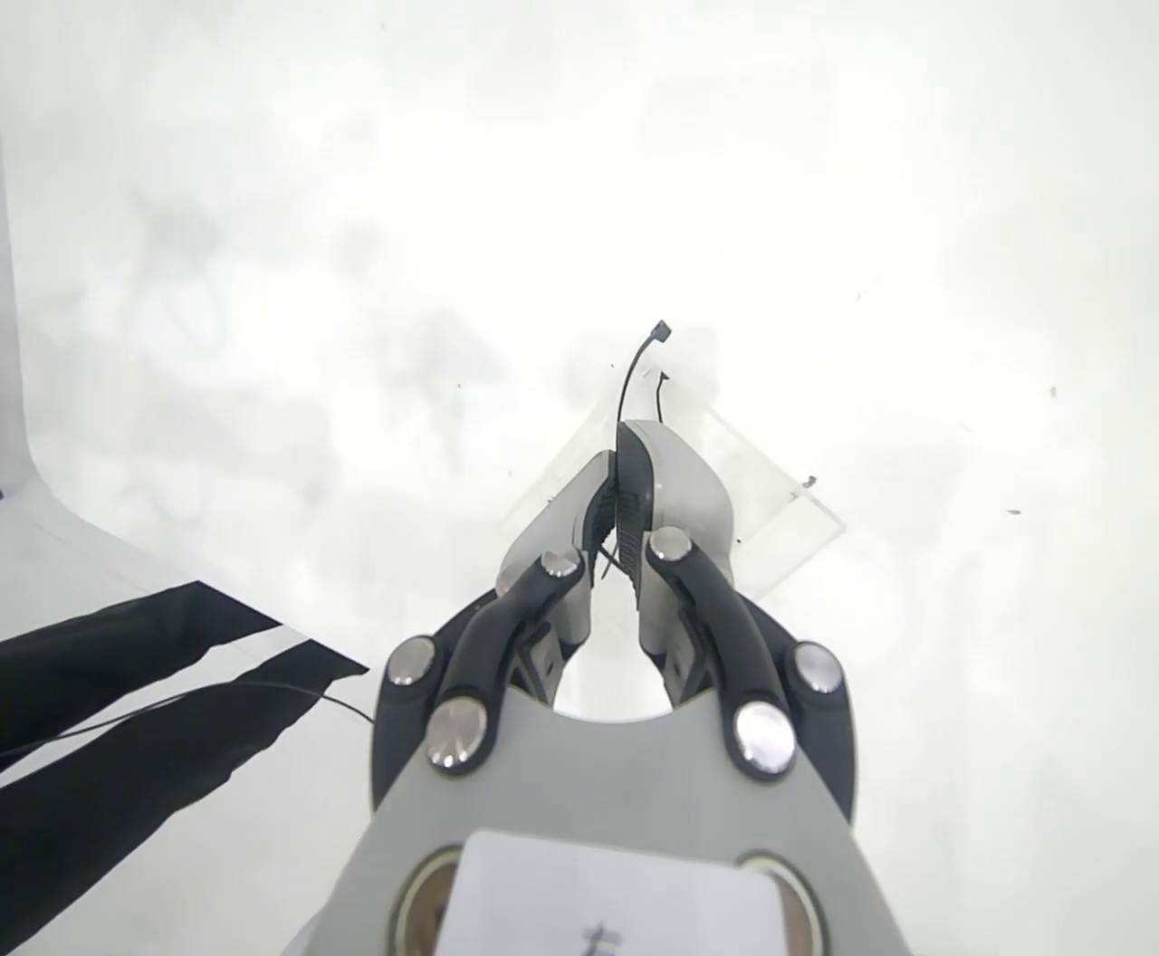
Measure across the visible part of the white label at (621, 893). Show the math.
True size ~ 3.7 cm
Endpoints: (452, 893), (778, 893)
Size in pixels = 778 - 452 = 326 px
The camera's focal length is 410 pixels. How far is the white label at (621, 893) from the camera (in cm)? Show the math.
Depth = focal length * true size / size in pixels = 410 * 3.7 / 326 = 4.7 cm
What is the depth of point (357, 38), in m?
0.177
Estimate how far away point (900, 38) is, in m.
0.138
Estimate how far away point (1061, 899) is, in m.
0.186
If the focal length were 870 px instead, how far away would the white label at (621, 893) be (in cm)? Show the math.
Depth = focal length * true size / size in pixels = 870 * 3.7 / 326 = 9.9 cm
